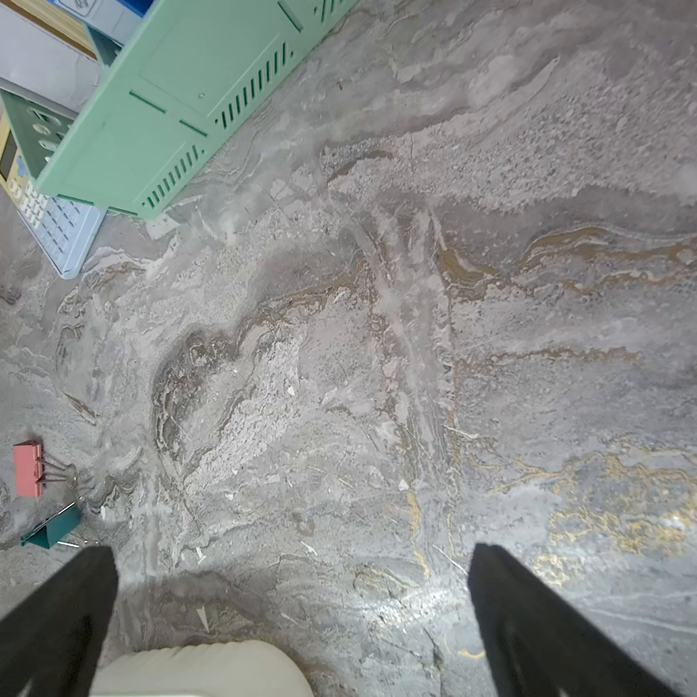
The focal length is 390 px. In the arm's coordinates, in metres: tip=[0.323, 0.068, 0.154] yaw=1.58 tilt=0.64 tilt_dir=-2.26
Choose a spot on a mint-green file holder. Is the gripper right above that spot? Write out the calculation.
Mint-green file holder: at (207, 56)
Spot straight below the gripper: (425, 425)
Gap right in the image: about -0.104 m
Gap up in the image: about 0.185 m
Image right, in the arm's axes = (cos(yaw), sin(yaw)) = (cos(1.58), sin(1.58)) = (-0.009, 1.000)
Image up, in the arm's axes = (-sin(yaw), cos(yaw)) = (-1.000, -0.009)
Move = gap right * image right + gap up * image up = -0.104 * (-0.009, 1.000) + 0.185 * (-1.000, -0.009) = (-0.184, -0.106) m
Goal = tip + move = (0.323, 0.068) + (-0.184, -0.106) = (0.139, -0.038) m
Distance to move = sqrt((-0.184)^2 + (-0.106)^2) = 0.212 m
Lined up (within 0.02 m)? 0.212 >= 0.02, so no
